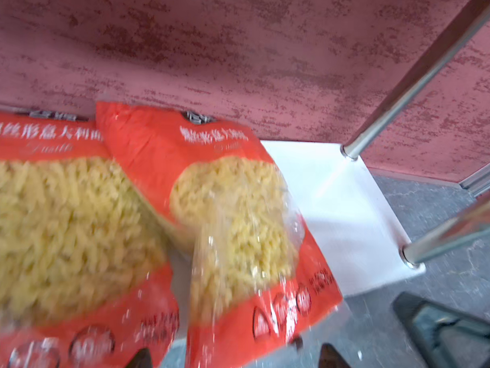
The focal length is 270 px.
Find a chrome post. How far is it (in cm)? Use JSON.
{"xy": [373, 127], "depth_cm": 36.6}
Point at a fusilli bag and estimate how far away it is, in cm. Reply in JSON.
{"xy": [15, 298], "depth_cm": 14.8}
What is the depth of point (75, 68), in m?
0.33
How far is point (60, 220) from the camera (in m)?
0.17
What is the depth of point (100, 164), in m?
0.20
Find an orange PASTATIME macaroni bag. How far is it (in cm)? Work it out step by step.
Pixel: (196, 162)
Edges: (189, 112), (262, 355)
Span in pixels = √((262 − 189)² + (355 − 112)²) = 254 px
True span ≈ 19.0 cm
Distance = focal length × true span ÷ span in pixels = 270 × 19.0 ÷ 254 = 20.2 cm
